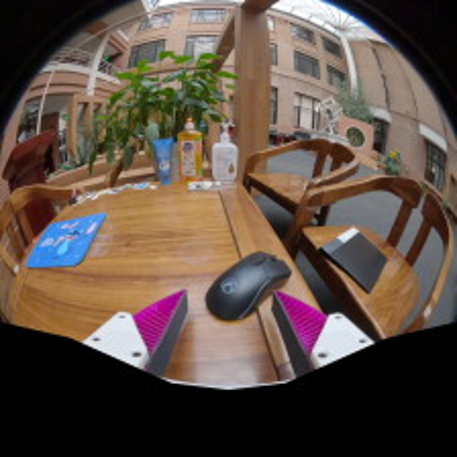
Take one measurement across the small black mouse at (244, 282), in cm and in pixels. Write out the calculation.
Physical span ≈ 5.6 cm
Endpoints: (230, 267), (260, 301)
Span in pixels = √((260 − 230)² + (301 − 267)²) = 45 px
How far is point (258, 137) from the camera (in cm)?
153.5
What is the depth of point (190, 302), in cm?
21.1
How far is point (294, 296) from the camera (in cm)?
21.8
